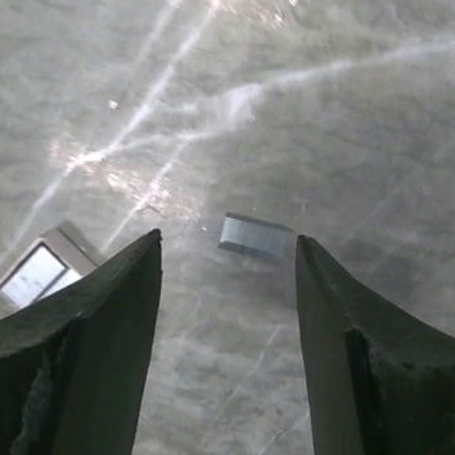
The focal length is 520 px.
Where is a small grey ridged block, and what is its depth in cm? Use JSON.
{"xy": [251, 237], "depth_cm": 19.4}
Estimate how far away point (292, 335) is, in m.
0.200
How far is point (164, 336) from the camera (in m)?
0.205
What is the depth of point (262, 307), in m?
0.199
